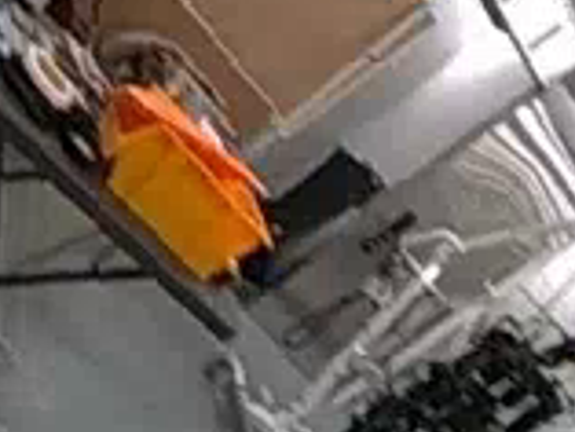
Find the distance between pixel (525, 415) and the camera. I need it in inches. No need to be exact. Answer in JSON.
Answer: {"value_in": 123}
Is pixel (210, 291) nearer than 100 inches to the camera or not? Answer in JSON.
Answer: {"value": true}
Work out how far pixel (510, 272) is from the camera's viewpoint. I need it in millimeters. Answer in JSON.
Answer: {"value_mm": 5036}
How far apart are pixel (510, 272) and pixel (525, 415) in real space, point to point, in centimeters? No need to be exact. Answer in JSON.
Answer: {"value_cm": 201}
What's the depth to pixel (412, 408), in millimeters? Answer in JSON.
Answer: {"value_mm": 2974}
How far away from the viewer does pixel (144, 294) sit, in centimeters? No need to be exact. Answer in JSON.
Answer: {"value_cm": 357}
